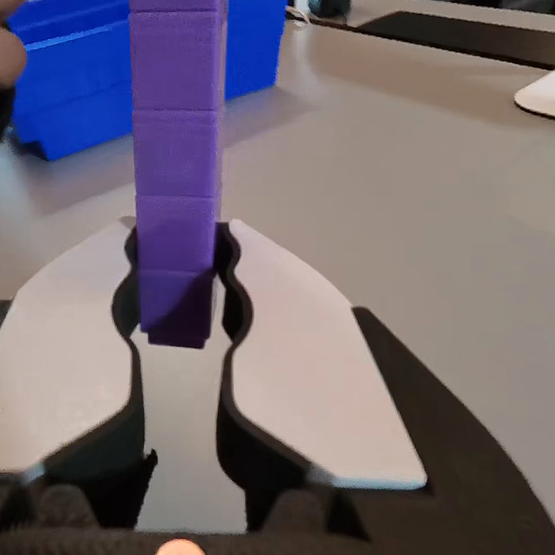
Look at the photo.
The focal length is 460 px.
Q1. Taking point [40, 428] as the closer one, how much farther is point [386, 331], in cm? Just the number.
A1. 3.2

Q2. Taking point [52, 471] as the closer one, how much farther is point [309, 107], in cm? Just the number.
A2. 40.6

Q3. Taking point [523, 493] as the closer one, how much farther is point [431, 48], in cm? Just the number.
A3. 50.7

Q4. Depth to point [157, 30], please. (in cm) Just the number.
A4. 9.2

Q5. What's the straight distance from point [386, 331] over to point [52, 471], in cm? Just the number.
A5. 6.5

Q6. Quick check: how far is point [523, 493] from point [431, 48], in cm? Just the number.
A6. 60.6

